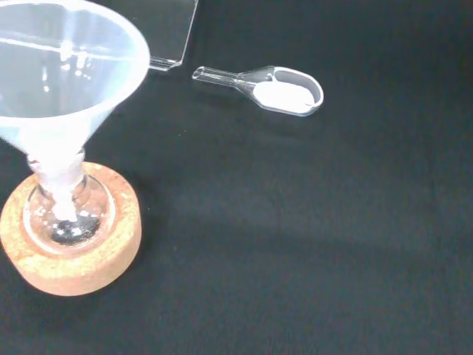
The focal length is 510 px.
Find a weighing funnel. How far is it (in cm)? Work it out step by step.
Position in the image: (278, 91)
Opposite edges: (193, 72), (323, 98)
Span in the image = sqrt((323 - 193)^2 + (98 - 72)^2) = 133 px
Actual span: about 11.0 cm
Depth = focal length * actual span / span in the image = 510 * 11.0 / 133 = 42.2 cm
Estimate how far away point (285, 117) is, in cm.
41.4
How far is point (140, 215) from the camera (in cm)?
32.9
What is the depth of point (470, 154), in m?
0.422
